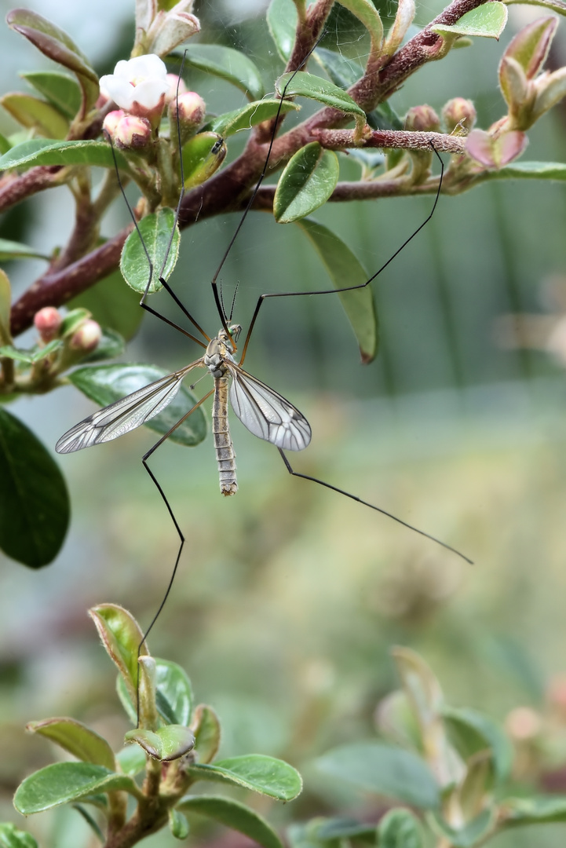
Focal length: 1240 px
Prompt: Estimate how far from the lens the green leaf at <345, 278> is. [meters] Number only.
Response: 0.124

